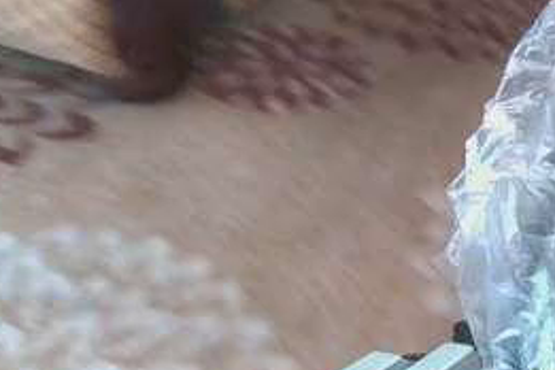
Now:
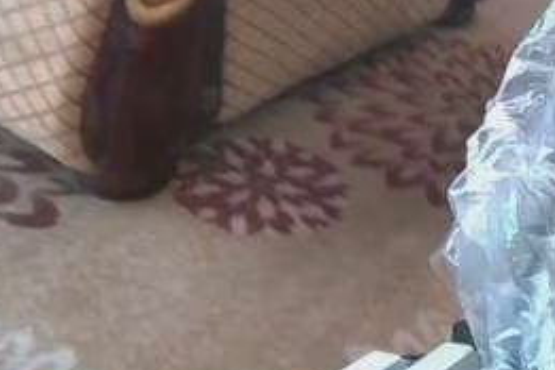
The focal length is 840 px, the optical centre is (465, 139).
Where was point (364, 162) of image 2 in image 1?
[376, 34]
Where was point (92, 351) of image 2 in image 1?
[183, 237]
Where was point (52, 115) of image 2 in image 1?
[73, 19]
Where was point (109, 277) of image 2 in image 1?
[170, 171]
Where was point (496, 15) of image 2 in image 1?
out of view
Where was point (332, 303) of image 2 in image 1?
[393, 158]
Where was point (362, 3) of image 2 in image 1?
out of view
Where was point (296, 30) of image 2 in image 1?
out of view
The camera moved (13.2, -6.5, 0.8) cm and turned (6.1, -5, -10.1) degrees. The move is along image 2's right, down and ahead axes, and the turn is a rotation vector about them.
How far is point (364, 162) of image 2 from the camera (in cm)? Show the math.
Match in image 1: (376, 34)
Lens distortion: small
Corrected for the turn = (376, 34) rotated by (-6.1, 5, 10.1) degrees = (461, 116)
Parallax in x = 461 - 364 = 97 px
Pixels from centre = 461 - 465 = -4 px
Depth = (focal length * move right - pixels from centre * move ahead) / parallax = (840 * 13.2 - (-4) * 0.8) / 97 = (11088 - (-3.2)) / 97 = 11091.2 / 97 = 114.3 cm
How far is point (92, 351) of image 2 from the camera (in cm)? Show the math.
Match in image 1: (183, 237)
Lens distortion: small
Corrected for the turn = (183, 237) rotated by (-6.1, 5, 10.1) degrees = (238, 280)
Parallax in x = 238 - 92 = 146 px
Pixels from centre = 238 - 465 = -227 px
Depth = (focal length * move right - pixels from centre * move ahead) / parallax = (840 * 13.2 - (-227) * 0.8) / 146 = (11088 - (-181.6)) / 146 = 11269.6 / 146 = 77.2 cm
